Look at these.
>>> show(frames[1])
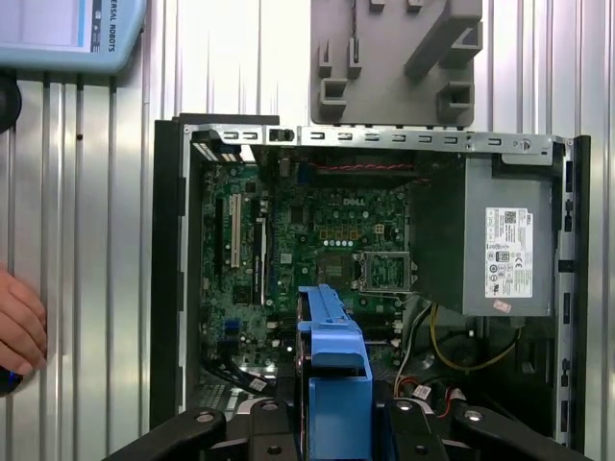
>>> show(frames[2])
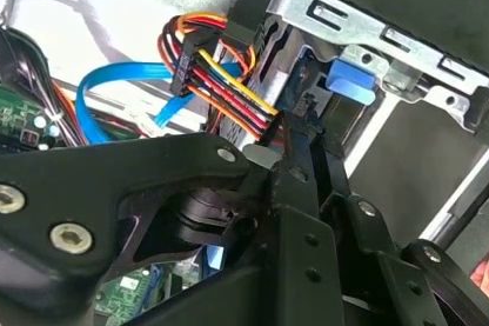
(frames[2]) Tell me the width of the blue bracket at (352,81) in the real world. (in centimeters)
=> Maybe 1.1 cm.
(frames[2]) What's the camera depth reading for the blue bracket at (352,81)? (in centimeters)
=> 15.5 cm from the camera.
